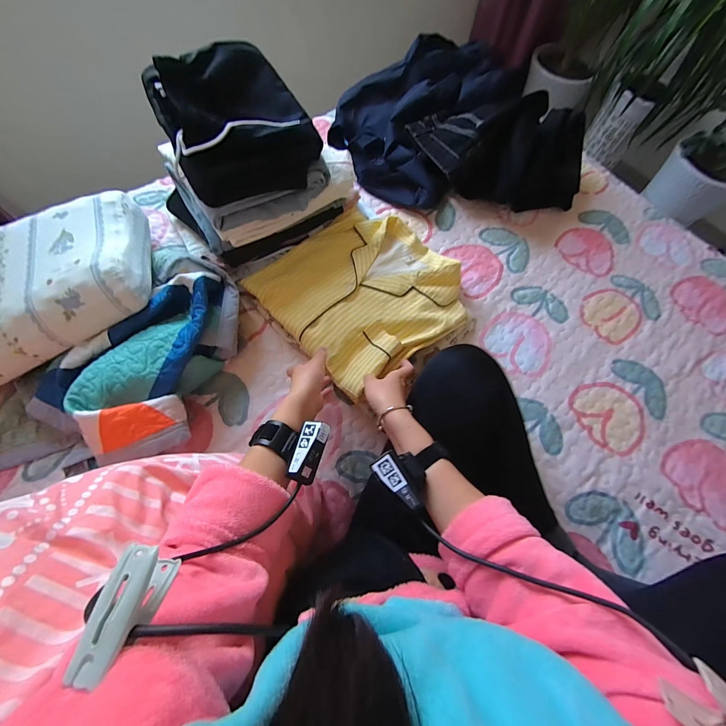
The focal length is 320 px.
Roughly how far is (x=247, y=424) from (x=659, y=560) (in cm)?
72.8

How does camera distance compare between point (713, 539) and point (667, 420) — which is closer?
point (713, 539)

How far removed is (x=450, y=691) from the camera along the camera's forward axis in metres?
0.189

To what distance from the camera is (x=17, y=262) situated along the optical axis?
51.6 cm

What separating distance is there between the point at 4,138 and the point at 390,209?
1.137m

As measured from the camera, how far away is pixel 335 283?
597 millimetres

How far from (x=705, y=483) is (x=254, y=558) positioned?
771 millimetres

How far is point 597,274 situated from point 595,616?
0.719m

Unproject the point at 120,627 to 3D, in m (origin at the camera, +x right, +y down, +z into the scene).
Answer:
(-0.123, 0.134, 0.162)

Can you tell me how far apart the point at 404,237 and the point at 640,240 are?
1.922 ft

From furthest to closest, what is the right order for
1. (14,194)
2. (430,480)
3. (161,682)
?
(14,194) > (430,480) > (161,682)

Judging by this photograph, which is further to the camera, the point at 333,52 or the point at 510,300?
the point at 333,52

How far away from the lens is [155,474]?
37.3 centimetres

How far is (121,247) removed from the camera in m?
0.521

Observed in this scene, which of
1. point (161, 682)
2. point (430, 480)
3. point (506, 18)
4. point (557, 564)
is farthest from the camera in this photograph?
point (506, 18)

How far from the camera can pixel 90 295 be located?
1.588 ft

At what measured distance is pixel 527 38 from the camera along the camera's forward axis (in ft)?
4.337

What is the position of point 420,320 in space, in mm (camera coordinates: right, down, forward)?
(107, -78, 593)

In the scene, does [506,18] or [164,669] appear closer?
[164,669]

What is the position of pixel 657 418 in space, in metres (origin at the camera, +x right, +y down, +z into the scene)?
(0.568, 0.106, 0.620)

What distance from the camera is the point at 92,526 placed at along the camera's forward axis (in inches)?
11.94

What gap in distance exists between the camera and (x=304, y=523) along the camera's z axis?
0.448m

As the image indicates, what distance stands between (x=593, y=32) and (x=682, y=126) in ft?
1.649
